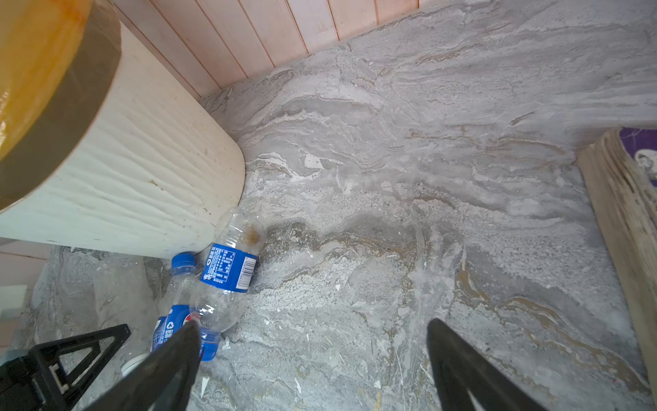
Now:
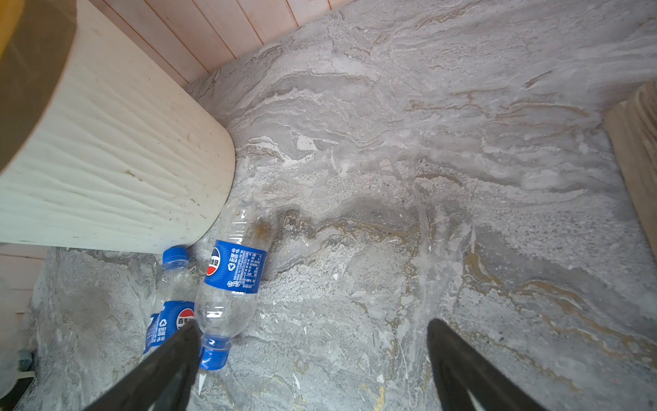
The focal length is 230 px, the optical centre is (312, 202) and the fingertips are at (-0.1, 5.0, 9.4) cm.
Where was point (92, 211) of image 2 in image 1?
[117, 216]
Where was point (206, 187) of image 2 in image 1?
[218, 198]
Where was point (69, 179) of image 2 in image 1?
[102, 187]
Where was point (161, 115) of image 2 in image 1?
[184, 131]
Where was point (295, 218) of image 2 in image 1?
[301, 230]
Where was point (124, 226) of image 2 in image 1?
[142, 231]
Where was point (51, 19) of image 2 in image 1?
[101, 47]
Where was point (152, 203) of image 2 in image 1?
[169, 211]
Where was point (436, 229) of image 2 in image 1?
[431, 247]
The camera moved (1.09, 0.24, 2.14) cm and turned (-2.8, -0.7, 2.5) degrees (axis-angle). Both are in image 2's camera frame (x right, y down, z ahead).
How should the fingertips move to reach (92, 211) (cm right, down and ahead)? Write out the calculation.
Match in image 1: (117, 216)
Lens distortion: small
Without the rotation = (117, 216) rotated by (2.8, 0.7, -2.5) degrees = (123, 213)
Shift in x = 123 - 92 = 31 px
Pixels from centre = 123 - 312 = -189 px
Depth = (focal length · move right - pixels from centre · move ahead) / shift = (230 · 1.09 - (-189) · 2.14) / 31 = (250.7 - (-404.46)) / 31 = 655.16 / 31 = 21.1 cm
Right of the camera = (x - centre x) · depth / focal length = (92 - 312) · 21.1 / 230 = -20.2 cm
Down from the camera = (y - centre y) · depth / focal length = (211 - 202) · 21.1 / 230 = 0.8 cm
Offset = (right, down, depth) - fingertips = (-20.2, 0.8, 21.1) - (-0.1, 5.0, 9.4) = (-20.1, -4.2, 11.7) cm
Between the fingers? no
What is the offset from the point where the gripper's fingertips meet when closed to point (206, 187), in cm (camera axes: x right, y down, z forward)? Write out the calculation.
Match in image 1: (218, 198)
Lens distortion: small
Without the rotation = (218, 198) rotated by (2.8, 0.7, -2.5) degrees = (221, 191)
Shift in x = 221 - 206 = 15 px
Pixels from centre = 221 - 312 = -91 px
Depth = (focal length · move right - pixels from centre · move ahead) / shift = (230 · 1.09 - (-91) · 2.14) / 15 = (250.7 - (-194.74)) / 15 = 445.44 / 15 = 29.7 cm
Right of the camera ≈ -13.6 cm
Down from the camera ≈ -1.7 cm
Offset = (right, down, depth) - fingertips = (-13.6, -1.7, 29.7) - (-0.1, 5.0, 9.4) = (-13.5, -6.7, 20.3) cm
Between the fingers? no
